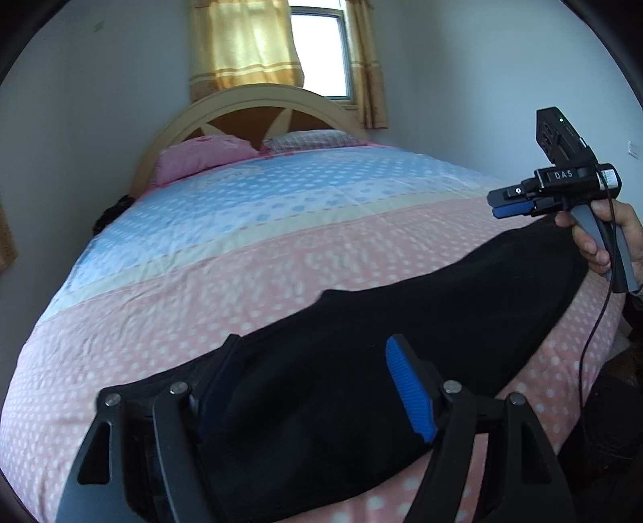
From this vantage point, how far off is the spot at (475, 109)? In cm, please.
127.1 cm
Straight-line distance, the spot at (265, 332) to the spot at (387, 231)? In cm, please.
27.3 cm
From where this photo was taken, how far away is the spot at (348, 351)? In cm, please.
20.2 cm
From the camera, how far is the spot at (459, 179)? In cm, please.
70.0 cm
How much larger is the depth of the spot at (387, 231) than that of the spot at (265, 332)? In cm, please.
17.4 cm
What distance separates the spot at (194, 344) from the camera? In cm, please.
23.0 cm
